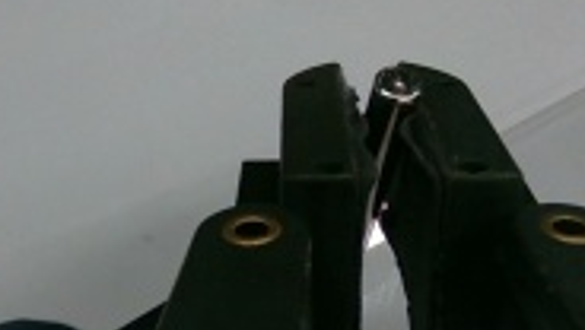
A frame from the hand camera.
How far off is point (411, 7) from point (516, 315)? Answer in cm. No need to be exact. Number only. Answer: 14
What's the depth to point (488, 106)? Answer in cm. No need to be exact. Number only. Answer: 18
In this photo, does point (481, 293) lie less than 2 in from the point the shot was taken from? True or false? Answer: False.
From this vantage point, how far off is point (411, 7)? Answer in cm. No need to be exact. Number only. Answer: 20
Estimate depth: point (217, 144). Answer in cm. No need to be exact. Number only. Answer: 16
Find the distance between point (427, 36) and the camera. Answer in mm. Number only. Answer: 195
